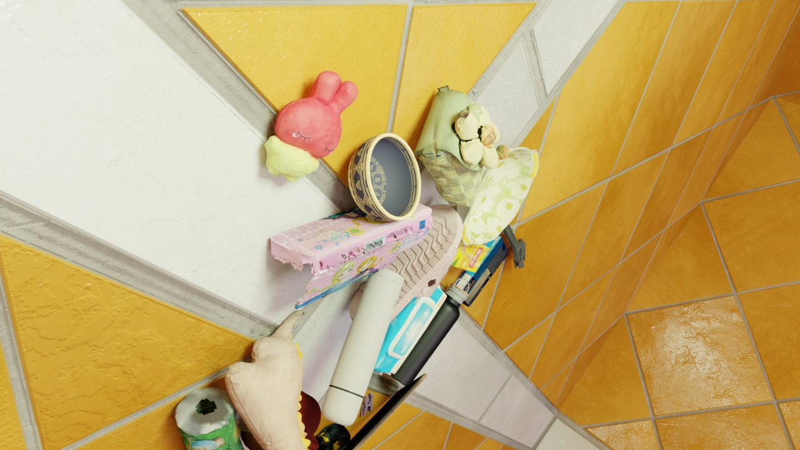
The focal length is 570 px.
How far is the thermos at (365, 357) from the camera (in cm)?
82.3
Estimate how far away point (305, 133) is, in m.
0.616
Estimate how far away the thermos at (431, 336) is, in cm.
110.5
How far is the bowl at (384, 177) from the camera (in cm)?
74.8
